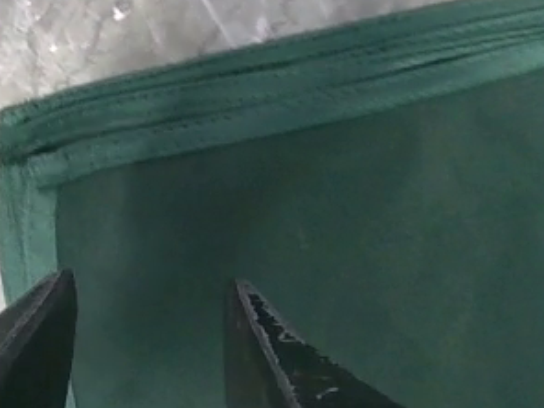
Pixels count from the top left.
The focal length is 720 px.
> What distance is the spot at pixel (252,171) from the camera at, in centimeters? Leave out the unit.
18.8
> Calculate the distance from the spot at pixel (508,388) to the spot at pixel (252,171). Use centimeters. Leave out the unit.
9.5
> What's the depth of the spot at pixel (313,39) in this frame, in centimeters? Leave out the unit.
18.5
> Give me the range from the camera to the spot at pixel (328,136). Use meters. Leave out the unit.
0.189
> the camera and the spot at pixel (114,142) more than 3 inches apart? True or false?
True
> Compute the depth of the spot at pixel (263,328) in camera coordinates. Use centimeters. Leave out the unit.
11.3
